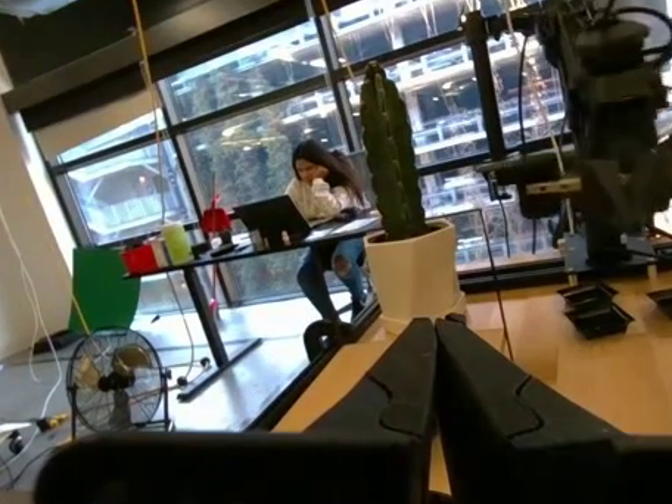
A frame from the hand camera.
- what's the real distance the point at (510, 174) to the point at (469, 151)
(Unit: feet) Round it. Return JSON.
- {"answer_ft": 7}
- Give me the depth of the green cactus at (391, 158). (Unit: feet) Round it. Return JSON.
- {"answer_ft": 2}
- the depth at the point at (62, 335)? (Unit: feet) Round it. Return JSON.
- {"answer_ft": 13}
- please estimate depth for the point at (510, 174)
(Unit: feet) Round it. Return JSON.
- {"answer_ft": 4}
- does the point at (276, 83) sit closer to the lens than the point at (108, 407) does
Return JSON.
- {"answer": false}
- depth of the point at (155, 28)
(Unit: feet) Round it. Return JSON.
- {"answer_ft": 12}
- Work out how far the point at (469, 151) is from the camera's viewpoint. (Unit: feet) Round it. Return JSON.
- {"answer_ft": 10}
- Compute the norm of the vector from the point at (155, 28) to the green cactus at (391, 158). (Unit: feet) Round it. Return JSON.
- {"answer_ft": 12}
